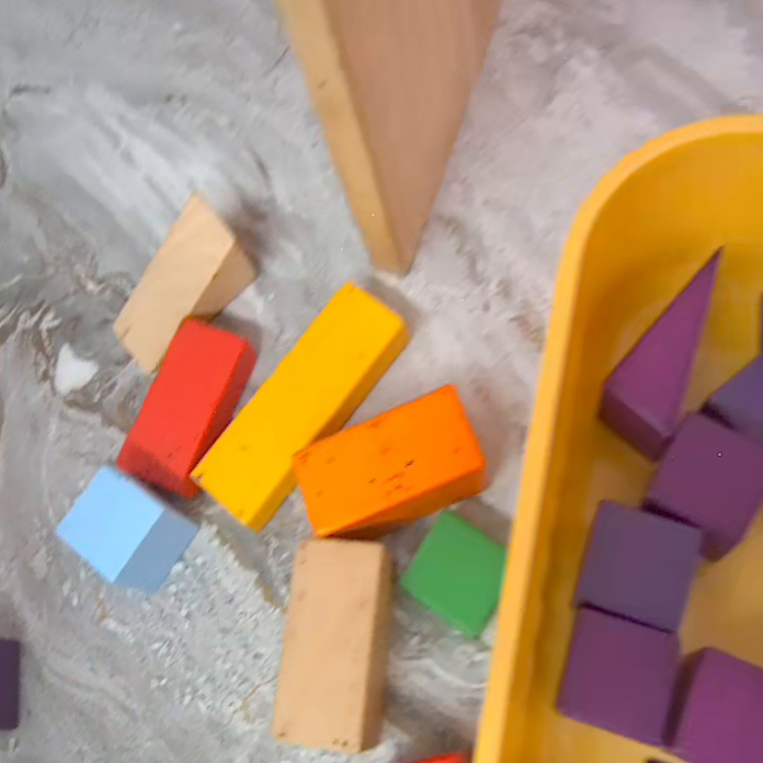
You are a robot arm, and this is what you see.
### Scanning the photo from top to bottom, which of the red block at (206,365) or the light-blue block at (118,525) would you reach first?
the red block

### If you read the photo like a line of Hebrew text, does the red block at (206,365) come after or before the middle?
after

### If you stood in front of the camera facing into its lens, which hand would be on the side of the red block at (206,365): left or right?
right

